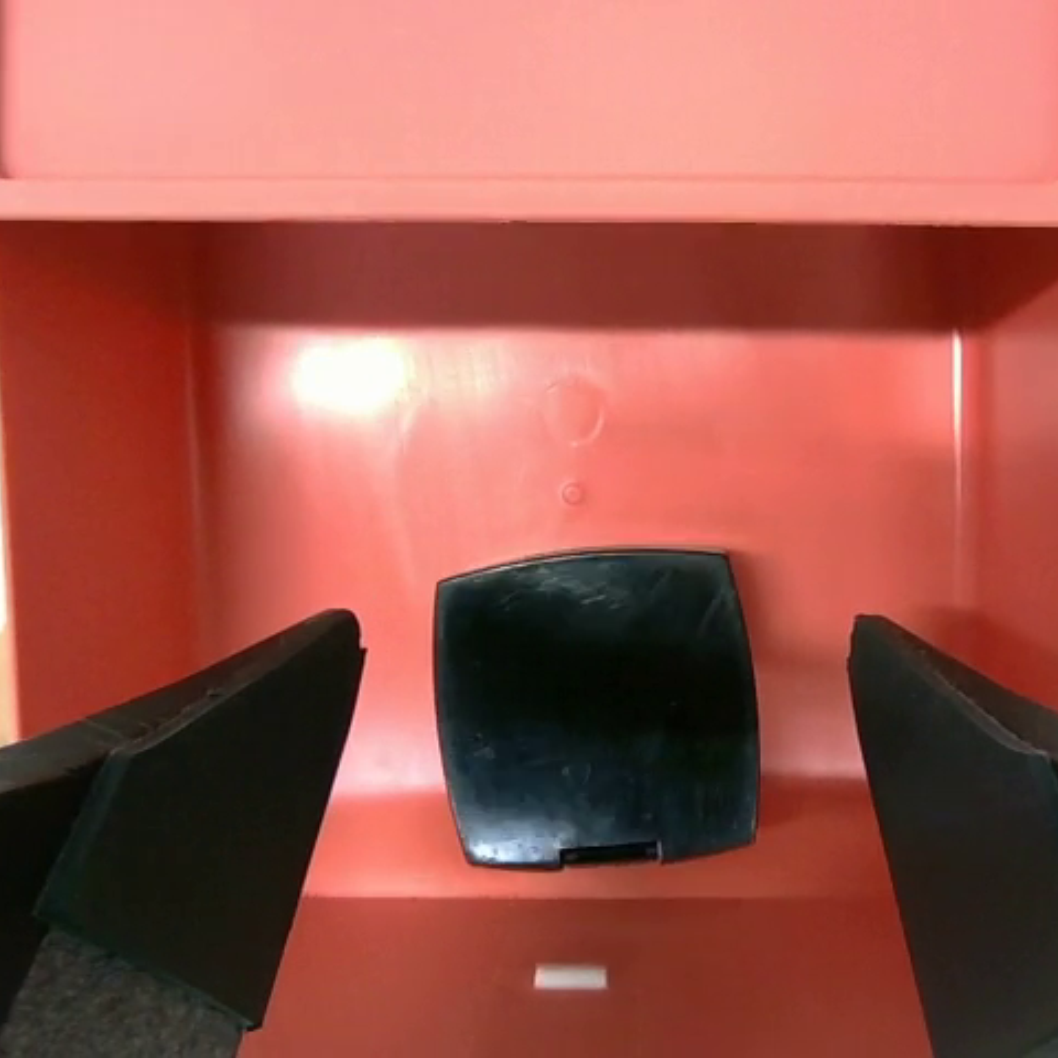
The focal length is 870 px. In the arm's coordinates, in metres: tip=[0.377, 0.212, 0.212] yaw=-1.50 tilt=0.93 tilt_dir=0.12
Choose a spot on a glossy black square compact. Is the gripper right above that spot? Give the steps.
Glossy black square compact: at (598, 706)
Where the gripper would land: (616, 622)
Offset right in the image ≈ -0.003 m
Offset up in the image ≈ -0.017 m
Image right, in the arm's axes = (cos(yaw), sin(yaw)) = (cos(-1.50), sin(-1.50)) = (0.071, -0.997)
Image up, in the arm's axes = (-sin(yaw), cos(yaw)) = (0.997, 0.071)
Move = offset right × image right + offset up × image up = -0.003 × (0.071, -0.997) + (-0.017) × (0.997, 0.071) = (-0.017, 0.002) m
Target = tip + move = (0.377, 0.212) + (-0.017, 0.002) = (0.360, 0.214) m
Distance to move = √((-0.017)² + 0.002²) = 0.017 m
Lined up (within 0.02 m)? 0.017 < 0.02, so yes
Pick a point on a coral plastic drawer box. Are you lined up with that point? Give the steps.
Coral plastic drawer box: at (574, 133)
Where the gripper would land: (616, 622)
Offset right in the image ≈ -0.001 m
Offset up in the image ≈ 0.075 m
Image right, in the arm's axes = (cos(yaw), sin(yaw)) = (cos(-1.50), sin(-1.50)) = (0.071, -0.997)
Image up, in the arm's axes = (-sin(yaw), cos(yaw)) = (0.997, 0.071)
Move = offset right × image right + offset up × image up = -0.001 × (0.071, -0.997) + 0.075 × (0.997, 0.071) = (0.075, 0.006) m
Target = tip + move = (0.377, 0.212) + (0.075, 0.006) = (0.452, 0.218) m
Distance to move = √(0.075² + 0.006²) = 0.075 m
Lined up (within 0.02 m)? 0.075 ≥ 0.02, so no
